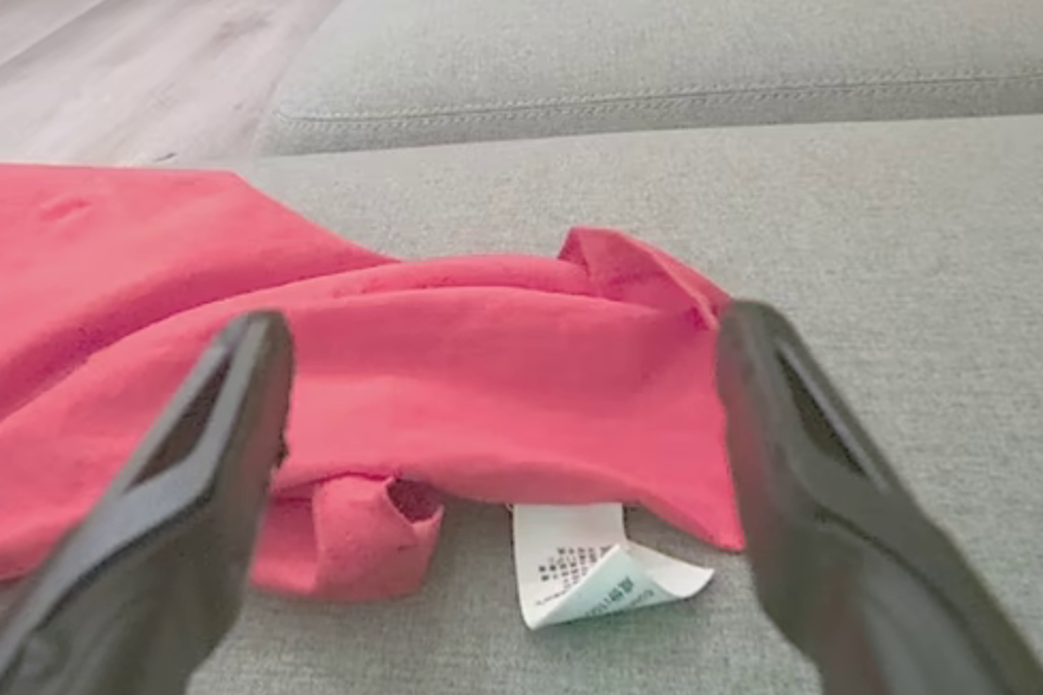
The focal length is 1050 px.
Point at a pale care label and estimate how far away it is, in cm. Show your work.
Location: (586, 574)
Endpoints: (515, 568), (680, 561)
Size in pixels = sqrt((680 - 515)^2 + (568 - 561)^2) = 165 px
True size ≈ 3.6 cm
Depth = focal length * true size / size in pixels = 1050 * 3.6 / 165 = 22.9 cm
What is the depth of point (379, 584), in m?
0.216
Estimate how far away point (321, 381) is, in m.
0.262
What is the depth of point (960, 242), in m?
0.337
